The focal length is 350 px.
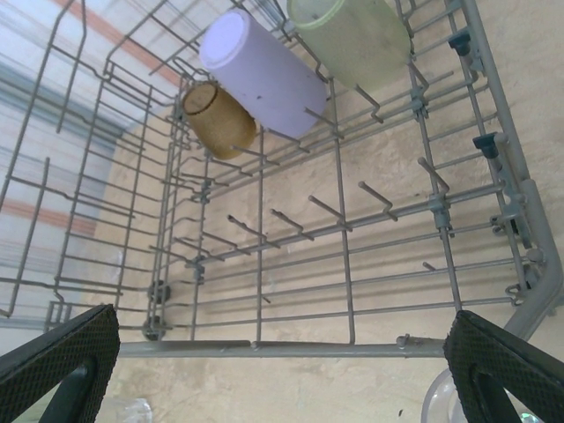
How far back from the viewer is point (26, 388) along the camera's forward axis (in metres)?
0.06

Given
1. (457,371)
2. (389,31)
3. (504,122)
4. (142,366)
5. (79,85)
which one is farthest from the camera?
(79,85)

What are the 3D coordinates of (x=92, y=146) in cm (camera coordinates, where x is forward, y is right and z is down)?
(87.3, -47.3, -15.9)

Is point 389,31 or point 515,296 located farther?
point 389,31

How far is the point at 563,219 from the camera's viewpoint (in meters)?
0.26

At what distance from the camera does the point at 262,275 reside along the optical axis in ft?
1.41

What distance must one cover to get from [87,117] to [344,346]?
903 millimetres

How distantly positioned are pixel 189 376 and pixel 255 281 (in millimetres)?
159

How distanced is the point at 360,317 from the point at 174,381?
0.957ft

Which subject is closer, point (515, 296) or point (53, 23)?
point (515, 296)

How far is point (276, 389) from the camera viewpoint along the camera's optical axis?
366mm

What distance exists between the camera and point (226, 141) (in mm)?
427

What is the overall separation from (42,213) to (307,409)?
723 mm

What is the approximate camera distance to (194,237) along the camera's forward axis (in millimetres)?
538

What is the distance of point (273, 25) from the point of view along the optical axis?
59.8 centimetres

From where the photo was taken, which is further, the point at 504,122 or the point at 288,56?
the point at 288,56

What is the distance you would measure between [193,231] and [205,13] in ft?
1.22

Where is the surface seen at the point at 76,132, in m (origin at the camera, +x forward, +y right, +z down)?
(0.852, -0.504, -0.190)

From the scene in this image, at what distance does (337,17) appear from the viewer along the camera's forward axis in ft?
0.87

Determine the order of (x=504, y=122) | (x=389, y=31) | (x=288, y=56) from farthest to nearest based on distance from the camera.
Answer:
(x=288, y=56), (x=389, y=31), (x=504, y=122)

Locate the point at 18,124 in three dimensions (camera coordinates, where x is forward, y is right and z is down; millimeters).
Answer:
(762, -578, -188)

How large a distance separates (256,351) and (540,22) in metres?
0.37

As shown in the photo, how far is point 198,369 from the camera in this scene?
44.7cm
